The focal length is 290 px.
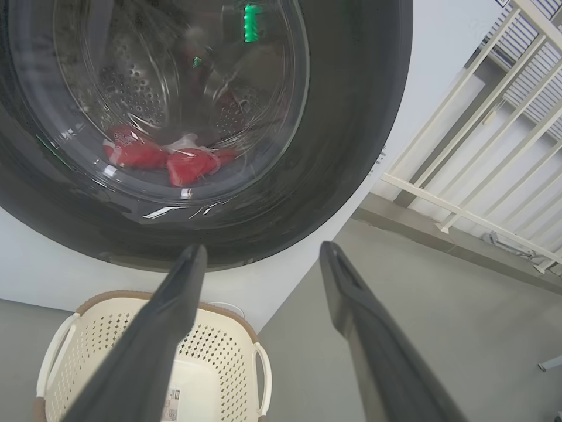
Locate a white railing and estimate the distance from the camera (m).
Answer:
(545, 123), 1.359 m

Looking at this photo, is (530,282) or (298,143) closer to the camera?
(298,143)

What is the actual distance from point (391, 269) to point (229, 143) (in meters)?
1.078

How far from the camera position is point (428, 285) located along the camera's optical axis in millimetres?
1304

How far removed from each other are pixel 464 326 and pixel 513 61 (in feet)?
3.634

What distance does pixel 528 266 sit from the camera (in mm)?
1880

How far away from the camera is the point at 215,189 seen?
1.376 feet

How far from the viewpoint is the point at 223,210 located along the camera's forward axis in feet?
1.336

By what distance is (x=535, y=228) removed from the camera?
5.812ft

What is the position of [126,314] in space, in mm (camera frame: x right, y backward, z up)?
(-266, -465, -179)

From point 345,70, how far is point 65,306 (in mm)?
589

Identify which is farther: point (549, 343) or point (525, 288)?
point (525, 288)

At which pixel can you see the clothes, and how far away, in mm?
(163, 161), 421 mm

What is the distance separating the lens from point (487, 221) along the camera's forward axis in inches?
66.35

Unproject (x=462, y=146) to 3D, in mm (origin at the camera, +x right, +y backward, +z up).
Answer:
(896, -1466, 319)

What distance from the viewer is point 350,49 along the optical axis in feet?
0.941

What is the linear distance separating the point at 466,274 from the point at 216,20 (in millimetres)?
1737

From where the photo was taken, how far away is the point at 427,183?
1.585 metres

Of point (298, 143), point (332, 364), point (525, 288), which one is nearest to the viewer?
point (298, 143)
